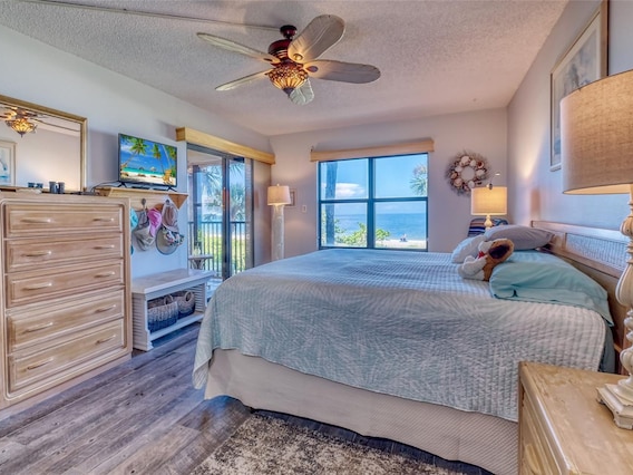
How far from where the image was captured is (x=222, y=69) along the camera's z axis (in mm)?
2849

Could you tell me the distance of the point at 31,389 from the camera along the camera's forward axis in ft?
6.27

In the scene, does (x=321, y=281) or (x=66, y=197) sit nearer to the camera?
(x=321, y=281)

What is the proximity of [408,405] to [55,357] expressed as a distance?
221 centimetres

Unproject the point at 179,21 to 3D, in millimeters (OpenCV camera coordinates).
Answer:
(-939, -1480, 2151)

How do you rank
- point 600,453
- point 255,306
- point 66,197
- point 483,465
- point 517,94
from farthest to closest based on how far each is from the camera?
point 517,94 → point 66,197 → point 255,306 → point 483,465 → point 600,453

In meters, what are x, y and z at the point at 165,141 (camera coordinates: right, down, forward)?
(-1.67, -1.06, 3.45)

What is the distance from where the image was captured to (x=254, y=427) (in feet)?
5.67

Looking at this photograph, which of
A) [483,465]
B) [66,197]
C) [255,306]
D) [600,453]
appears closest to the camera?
[600,453]

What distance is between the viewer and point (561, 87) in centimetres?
211

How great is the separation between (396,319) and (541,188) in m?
2.02

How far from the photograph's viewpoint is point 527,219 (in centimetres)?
303

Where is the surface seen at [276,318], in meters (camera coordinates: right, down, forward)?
(-0.22, 0.44, 1.71)

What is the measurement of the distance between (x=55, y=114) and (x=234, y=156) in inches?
92.8

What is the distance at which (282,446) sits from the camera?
1.57 metres

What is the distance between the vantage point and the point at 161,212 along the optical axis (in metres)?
3.32

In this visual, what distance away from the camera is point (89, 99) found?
273 centimetres

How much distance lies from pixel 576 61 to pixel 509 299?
1580 millimetres

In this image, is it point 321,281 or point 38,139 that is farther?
point 38,139

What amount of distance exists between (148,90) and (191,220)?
1914mm

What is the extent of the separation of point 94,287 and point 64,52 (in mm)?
1923

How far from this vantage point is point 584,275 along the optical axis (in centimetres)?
134

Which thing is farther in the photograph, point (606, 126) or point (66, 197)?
point (66, 197)
